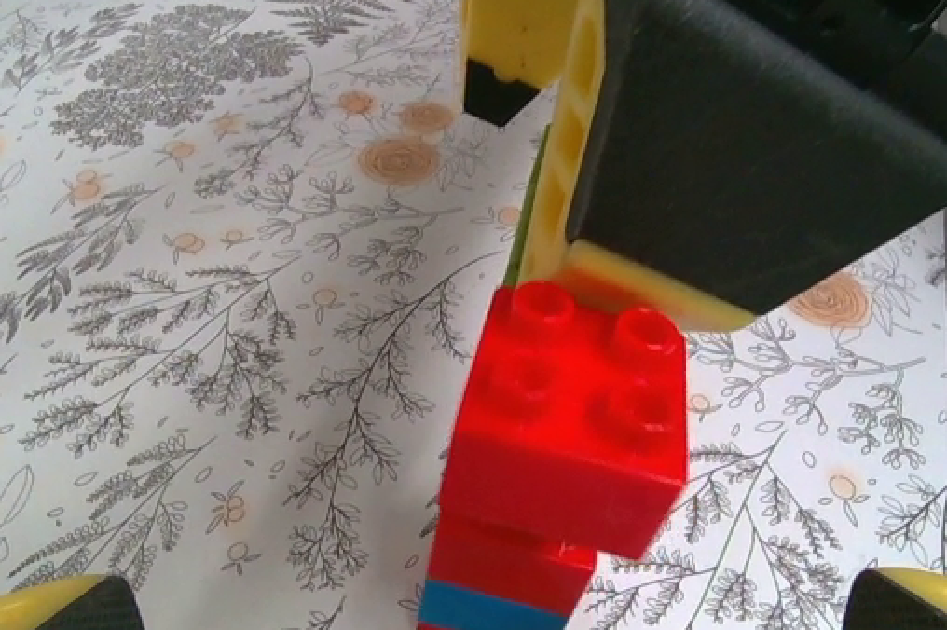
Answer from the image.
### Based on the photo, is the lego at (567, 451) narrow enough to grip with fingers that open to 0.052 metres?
yes

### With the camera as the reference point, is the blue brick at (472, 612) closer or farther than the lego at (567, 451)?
farther

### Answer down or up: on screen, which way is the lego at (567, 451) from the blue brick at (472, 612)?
up

